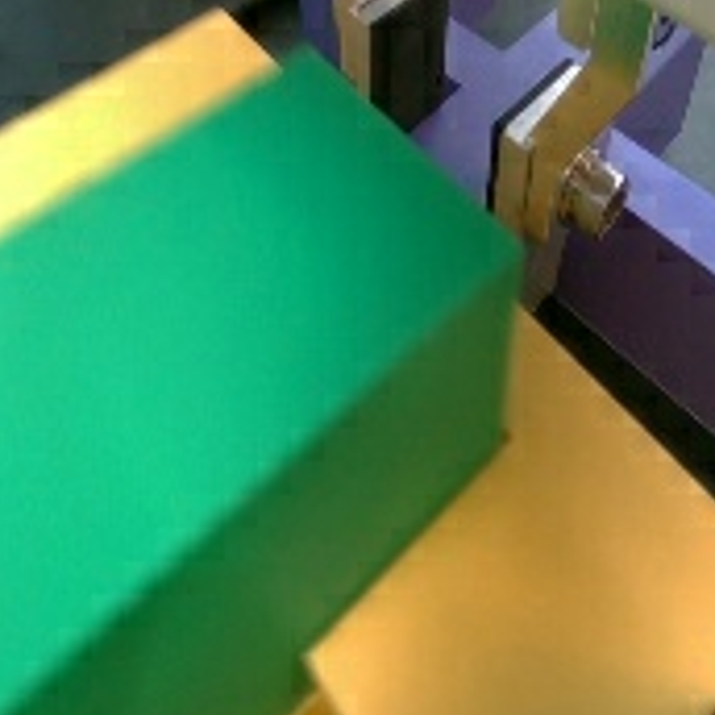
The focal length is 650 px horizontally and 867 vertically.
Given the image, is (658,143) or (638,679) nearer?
(638,679)

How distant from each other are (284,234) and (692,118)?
180mm

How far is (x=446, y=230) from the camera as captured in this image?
6.5 centimetres

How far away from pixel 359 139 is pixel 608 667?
5.2 centimetres

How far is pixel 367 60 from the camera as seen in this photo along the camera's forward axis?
0.13m

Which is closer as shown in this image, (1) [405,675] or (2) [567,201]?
(1) [405,675]

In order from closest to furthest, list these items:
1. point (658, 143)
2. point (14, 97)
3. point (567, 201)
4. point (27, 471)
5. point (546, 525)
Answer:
point (27, 471) < point (546, 525) < point (567, 201) < point (658, 143) < point (14, 97)

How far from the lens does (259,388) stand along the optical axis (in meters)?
0.06

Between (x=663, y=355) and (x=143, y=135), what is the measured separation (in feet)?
0.36

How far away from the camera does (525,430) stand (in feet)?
0.28

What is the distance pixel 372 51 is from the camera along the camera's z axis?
5.04 inches

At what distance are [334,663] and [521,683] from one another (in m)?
0.02

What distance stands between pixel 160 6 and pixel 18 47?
4.3 cm

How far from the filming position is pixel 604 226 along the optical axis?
0.367 ft

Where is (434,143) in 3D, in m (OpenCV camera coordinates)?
(0.018, -0.036, 0.146)

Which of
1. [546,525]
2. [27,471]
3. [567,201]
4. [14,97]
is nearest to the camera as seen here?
[27,471]

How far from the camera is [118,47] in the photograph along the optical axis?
215 mm

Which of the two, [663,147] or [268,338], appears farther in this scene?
[663,147]

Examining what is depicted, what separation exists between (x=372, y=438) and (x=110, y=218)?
32mm

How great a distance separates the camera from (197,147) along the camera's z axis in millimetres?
74

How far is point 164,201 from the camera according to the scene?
2.75 inches

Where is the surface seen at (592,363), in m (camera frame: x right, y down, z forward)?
(0.058, 0.001, 0.155)

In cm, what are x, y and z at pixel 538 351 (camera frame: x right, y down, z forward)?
(2.6, -0.1, 9.0)
